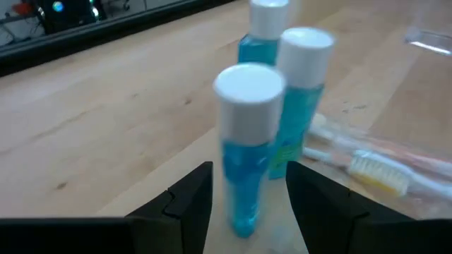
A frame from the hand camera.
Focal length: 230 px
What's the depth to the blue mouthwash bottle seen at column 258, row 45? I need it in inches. Close to 5.7 inches.
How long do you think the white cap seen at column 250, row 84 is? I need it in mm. It measures roughly 26 millimeters.
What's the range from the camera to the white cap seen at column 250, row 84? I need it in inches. Roughly 2.7 inches.
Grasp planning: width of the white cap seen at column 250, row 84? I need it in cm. It's about 1.8 centimeters across.
